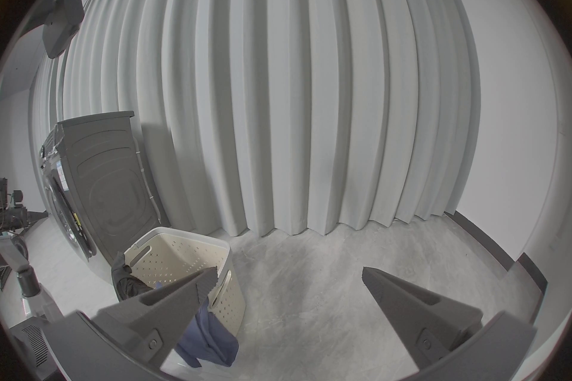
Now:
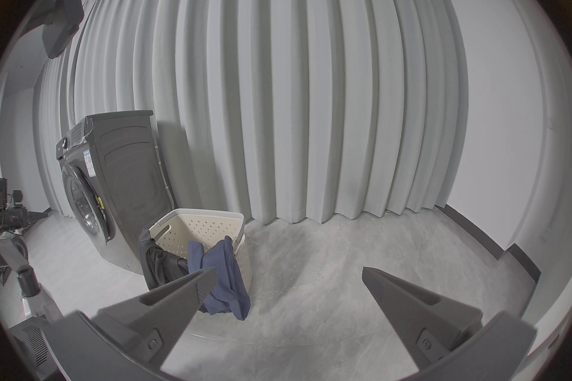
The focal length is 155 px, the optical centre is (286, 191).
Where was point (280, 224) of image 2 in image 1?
[279, 236]
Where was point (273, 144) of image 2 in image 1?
[269, 146]
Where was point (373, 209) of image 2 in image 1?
[381, 218]
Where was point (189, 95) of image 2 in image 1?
[174, 92]
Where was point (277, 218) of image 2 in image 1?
[275, 229]
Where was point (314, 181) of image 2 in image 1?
[317, 189]
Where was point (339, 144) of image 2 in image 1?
[345, 147]
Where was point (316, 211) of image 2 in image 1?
[318, 221]
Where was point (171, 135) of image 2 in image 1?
[156, 138]
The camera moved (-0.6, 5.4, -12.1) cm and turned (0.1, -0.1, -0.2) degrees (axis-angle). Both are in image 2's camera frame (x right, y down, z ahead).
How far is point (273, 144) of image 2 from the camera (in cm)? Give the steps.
In image 1: (269, 146)
Lens distortion: small
Without the rotation = (269, 146) rotated by (-0.1, 0.1, 0.2) degrees = (269, 146)
Disparity in x = 269 - 273 = -4 px, too small to triangulate
Depth ≈ 90.9 cm
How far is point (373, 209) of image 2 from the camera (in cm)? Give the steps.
In image 1: (381, 218)
Lens distortion: too large to triangulate
Depth ≈ 108.2 cm
